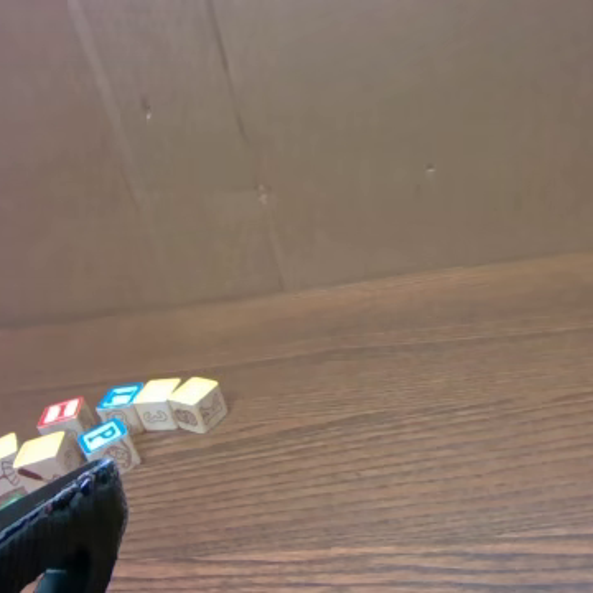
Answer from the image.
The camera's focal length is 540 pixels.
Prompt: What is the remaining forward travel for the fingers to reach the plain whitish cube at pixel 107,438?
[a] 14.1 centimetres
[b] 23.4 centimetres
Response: b

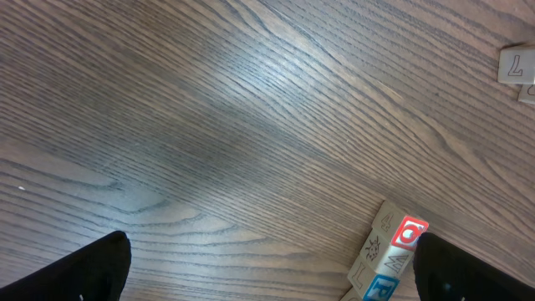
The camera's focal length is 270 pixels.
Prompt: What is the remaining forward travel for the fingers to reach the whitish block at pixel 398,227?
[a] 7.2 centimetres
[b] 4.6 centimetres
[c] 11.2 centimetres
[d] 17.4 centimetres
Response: c

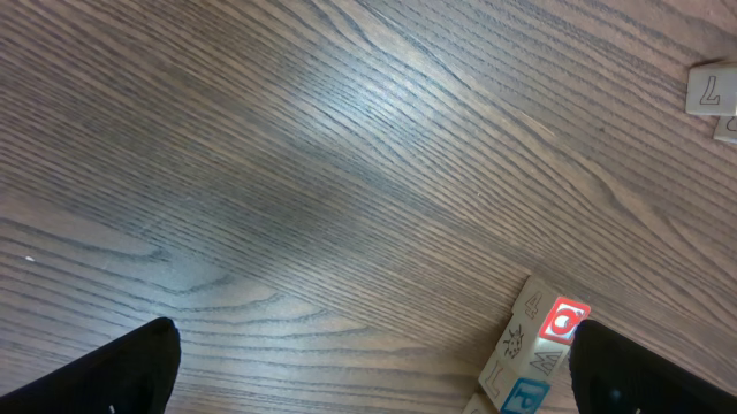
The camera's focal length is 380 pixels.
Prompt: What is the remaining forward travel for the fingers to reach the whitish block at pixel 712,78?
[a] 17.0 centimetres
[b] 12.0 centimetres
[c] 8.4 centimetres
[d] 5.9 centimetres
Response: a

